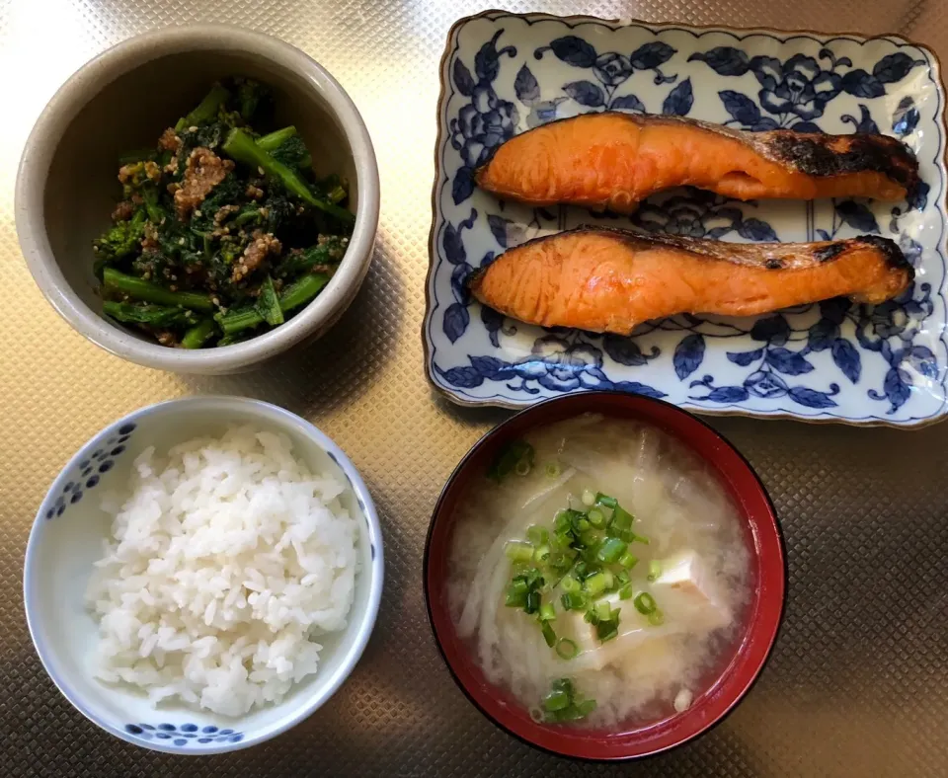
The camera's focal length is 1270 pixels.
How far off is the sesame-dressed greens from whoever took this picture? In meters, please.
0.412 meters
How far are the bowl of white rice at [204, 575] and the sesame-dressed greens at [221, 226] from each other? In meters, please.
0.112 meters
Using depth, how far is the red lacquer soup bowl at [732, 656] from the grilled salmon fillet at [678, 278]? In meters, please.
0.131 meters
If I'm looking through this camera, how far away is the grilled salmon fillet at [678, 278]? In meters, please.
0.446 meters
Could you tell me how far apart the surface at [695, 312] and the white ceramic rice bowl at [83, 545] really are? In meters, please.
0.224 meters
